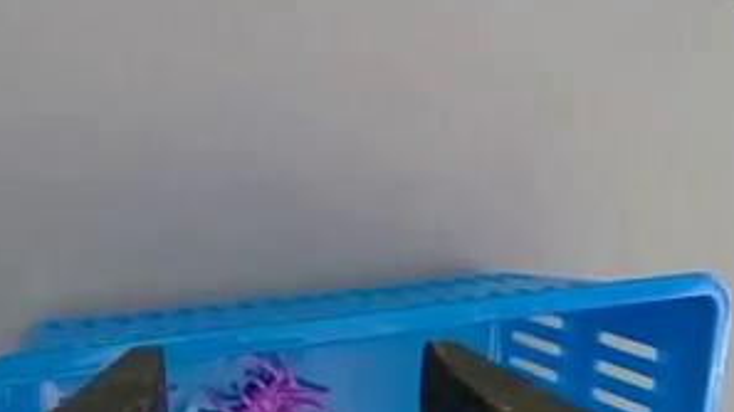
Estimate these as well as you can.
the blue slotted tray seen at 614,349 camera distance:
0.197 m.
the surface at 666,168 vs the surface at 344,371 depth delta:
0.040 m.
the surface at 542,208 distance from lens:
0.226 m.
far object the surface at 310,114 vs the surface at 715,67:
The surface at 715,67.
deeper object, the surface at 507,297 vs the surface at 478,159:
The surface at 478,159.
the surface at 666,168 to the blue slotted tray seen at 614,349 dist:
0.068 m.
